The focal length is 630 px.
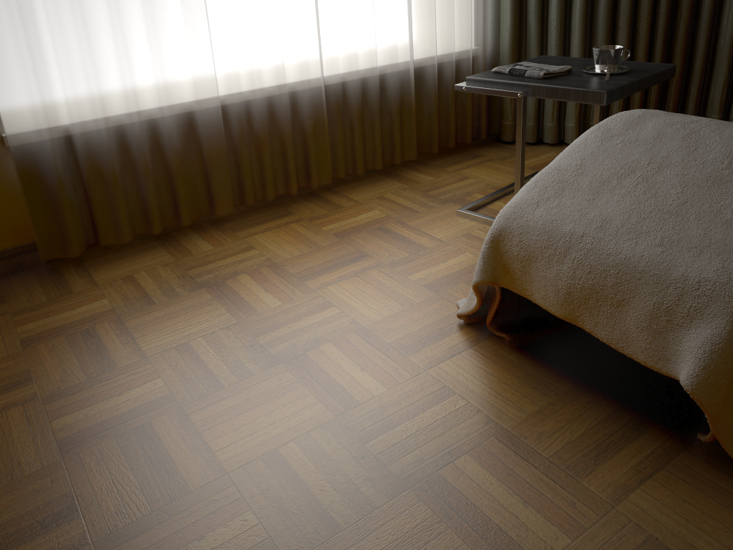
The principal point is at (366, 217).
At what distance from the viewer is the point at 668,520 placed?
1092mm

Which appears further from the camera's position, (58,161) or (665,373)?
(58,161)

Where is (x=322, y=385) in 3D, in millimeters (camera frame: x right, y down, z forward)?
(-104, 397, 1500)

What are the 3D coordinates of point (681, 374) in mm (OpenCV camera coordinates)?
(557, 278, 1120)

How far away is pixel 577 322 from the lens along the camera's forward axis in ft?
4.34

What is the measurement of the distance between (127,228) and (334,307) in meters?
0.89

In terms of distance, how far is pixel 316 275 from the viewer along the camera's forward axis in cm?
202

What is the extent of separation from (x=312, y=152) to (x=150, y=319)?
40.6 inches

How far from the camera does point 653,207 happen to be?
4.27ft

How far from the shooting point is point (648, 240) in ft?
4.09

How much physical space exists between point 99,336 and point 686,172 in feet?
5.09

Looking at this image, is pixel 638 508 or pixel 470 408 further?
pixel 470 408

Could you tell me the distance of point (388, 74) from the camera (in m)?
2.75

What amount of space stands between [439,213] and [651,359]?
130 centimetres

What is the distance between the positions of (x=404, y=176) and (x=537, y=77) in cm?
92

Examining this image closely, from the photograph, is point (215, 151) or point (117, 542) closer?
point (117, 542)

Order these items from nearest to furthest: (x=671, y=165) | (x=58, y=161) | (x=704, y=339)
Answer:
1. (x=704, y=339)
2. (x=671, y=165)
3. (x=58, y=161)

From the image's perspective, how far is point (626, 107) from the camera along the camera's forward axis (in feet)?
10.0

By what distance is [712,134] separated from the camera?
143 centimetres

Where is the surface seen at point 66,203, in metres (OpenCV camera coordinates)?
(-1.00, -0.05, 2.10)

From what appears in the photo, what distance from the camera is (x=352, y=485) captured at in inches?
47.7

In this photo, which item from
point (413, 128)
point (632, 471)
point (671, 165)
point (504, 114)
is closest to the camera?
point (632, 471)

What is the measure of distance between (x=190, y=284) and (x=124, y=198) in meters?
0.45
